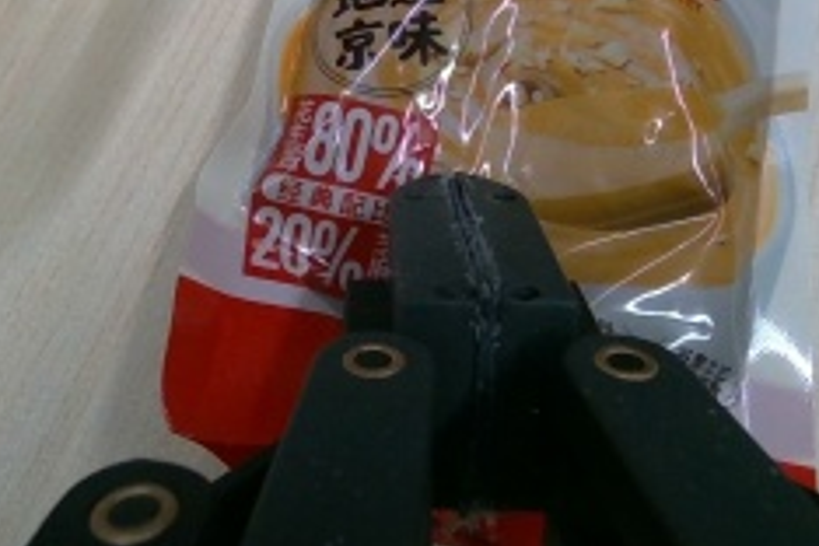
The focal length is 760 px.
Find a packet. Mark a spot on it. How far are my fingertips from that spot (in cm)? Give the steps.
Where the fingertips would meet: pixel (449, 243), depth ≈ 11.4 cm
Packet: pixel (540, 29), depth ≈ 10.5 cm
Ahead = object depth - fingertip depth = 10.5 - 11.4 = -0.9 cm
Right of the fingertips ≈ 1.2 cm
Down from the fingertips ≈ -3.0 cm
Distance = √(ahead² + right² + down²) = √((-0.9)² + 1.2² + (-3.0)²) = 3.4 cm
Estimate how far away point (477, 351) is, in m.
0.073
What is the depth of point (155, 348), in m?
0.106
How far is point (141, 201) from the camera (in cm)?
11.3
